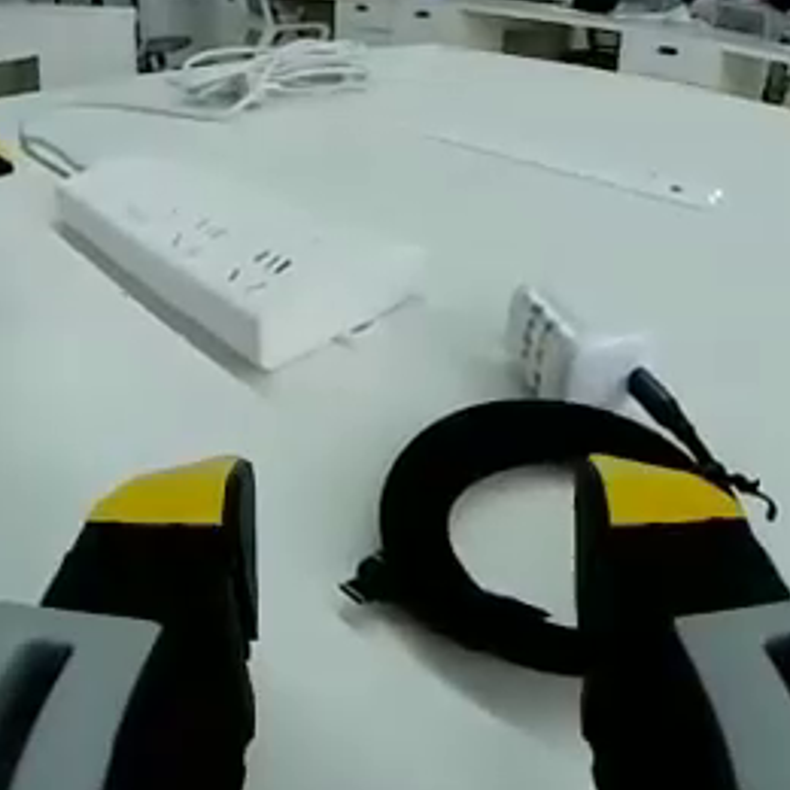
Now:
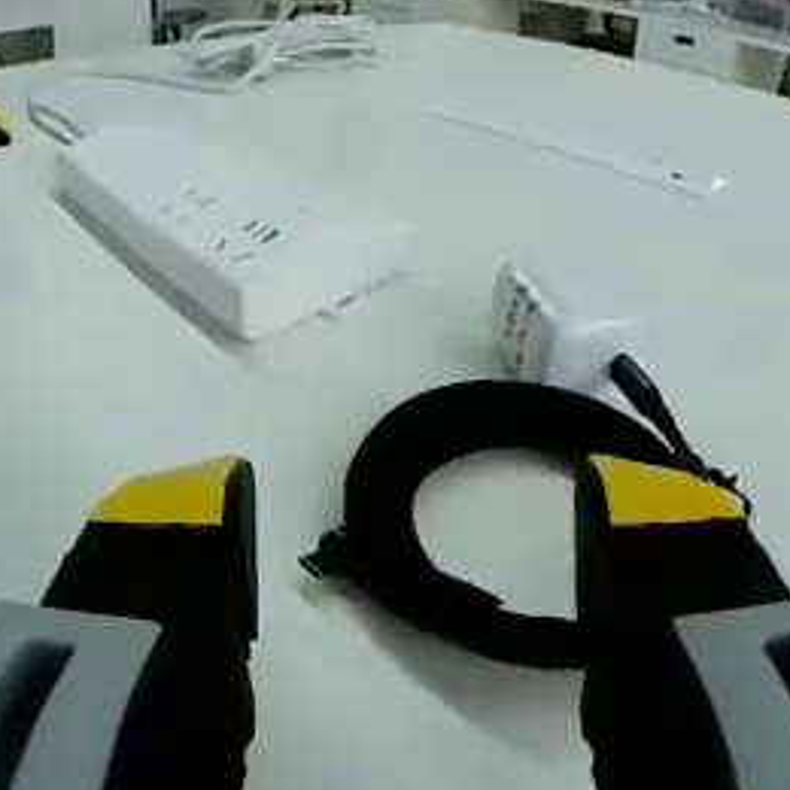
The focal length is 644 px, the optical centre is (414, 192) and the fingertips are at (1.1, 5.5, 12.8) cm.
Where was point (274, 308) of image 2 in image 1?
[291, 337]
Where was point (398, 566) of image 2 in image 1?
[441, 588]
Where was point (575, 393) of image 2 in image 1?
[597, 409]
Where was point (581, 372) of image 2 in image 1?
[600, 388]
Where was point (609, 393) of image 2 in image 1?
[629, 407]
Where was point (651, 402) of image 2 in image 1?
[670, 414]
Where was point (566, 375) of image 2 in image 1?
[586, 391]
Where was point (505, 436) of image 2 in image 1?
[531, 453]
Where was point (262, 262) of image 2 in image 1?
[276, 292]
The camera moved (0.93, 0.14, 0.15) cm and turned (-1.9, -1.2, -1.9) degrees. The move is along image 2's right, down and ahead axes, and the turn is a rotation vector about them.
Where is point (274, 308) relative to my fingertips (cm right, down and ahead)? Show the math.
Match in image 1: (291, 337)
Lens distortion: small
Corrected for the turn = (291, 337) rotated by (1.9, 1.2, 1.9) degrees = (301, 310)
Shift in x = 301 − 274 = 27 px
Pixels from centre = 301 − 414 = -113 px
Depth = (focal length × move right − pixels from centre × move ahead) / shift = (644 × 0.93 − (-113) × 0.15) / 27 = (598.92 − (-16.95)) / 27 = 615.87 / 27 = 22.8 cm
Right of the camera ≈ -5.1 cm
Down from the camera ≈ 4.2 cm
From the fingertips = (right, down, depth) − fingertips = (-5.1, 4.2, 22.8) − (1.1, 5.5, 12.8) = (-6.2, -1.3, 10.0) cm
Would closing now pinch that exact spot? no
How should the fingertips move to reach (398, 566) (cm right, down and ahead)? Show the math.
Match in image 1: (441, 588)
Lens distortion: too large to triangulate
Depth ≈ 12.7 cm
Right of the camera ≈ -0.4 cm
Down from the camera ≈ 8.4 cm
From the fingertips = (right, down, depth) − fingertips = (-0.4, 8.4, 12.7) − (1.1, 5.5, 12.8) = (-1.5, 2.9, -0.1) cm
Would closing now pinch that exact spot? no
